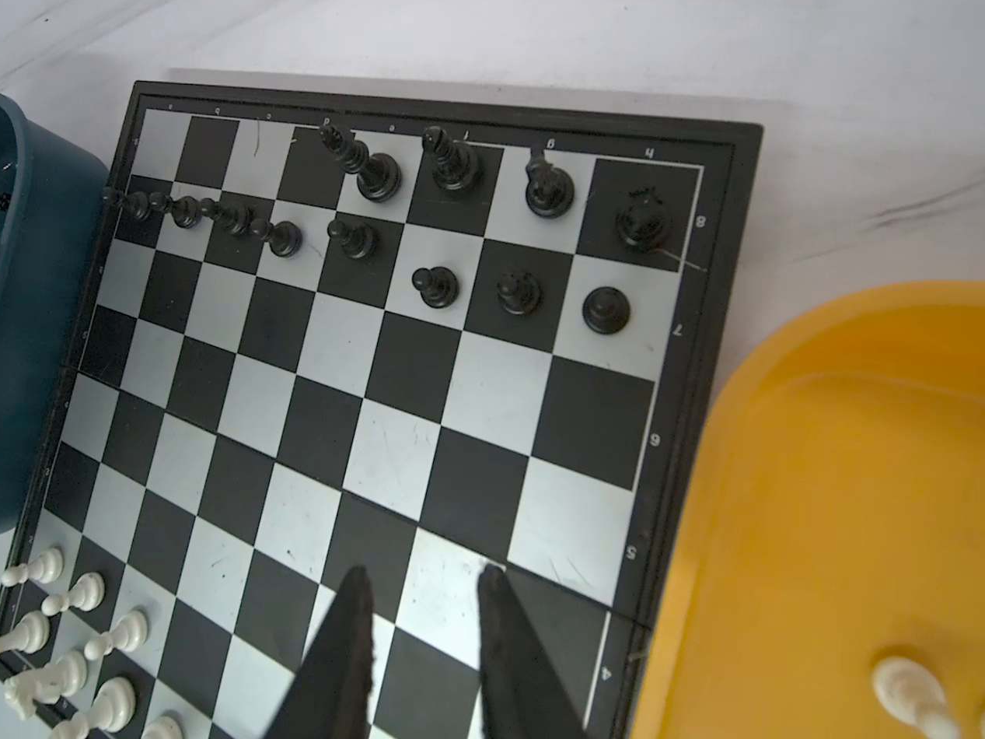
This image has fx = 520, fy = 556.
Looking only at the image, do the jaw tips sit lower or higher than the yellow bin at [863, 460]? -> In the image, the jaw tips appear lower than the yellow bin at [863, 460].
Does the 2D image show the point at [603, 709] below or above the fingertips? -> In the 2D image, the point at [603, 709] is below the fingertips.
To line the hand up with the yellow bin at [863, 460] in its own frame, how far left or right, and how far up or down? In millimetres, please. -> The in-plane displacement from the gripper axis to the yellow bin at [863, 460] amounts to 142 mm to the right and 30 mm down.
